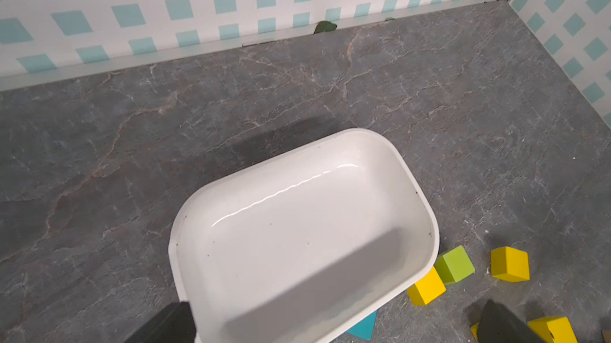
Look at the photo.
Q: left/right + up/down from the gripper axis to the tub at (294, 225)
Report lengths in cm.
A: Move the gripper 4.3 cm left and 13.8 cm down.
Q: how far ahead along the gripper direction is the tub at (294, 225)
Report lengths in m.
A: Around 0.210 m forward.
